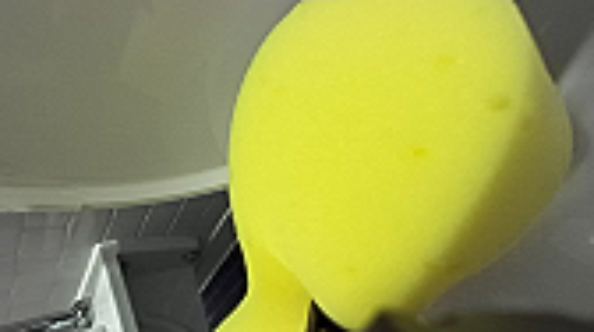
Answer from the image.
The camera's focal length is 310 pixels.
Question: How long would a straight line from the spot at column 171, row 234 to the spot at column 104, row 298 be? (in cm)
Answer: 22.1 centimetres.

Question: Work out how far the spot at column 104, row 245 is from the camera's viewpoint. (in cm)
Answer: 76.7 centimetres.

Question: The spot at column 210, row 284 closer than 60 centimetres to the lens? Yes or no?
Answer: No.

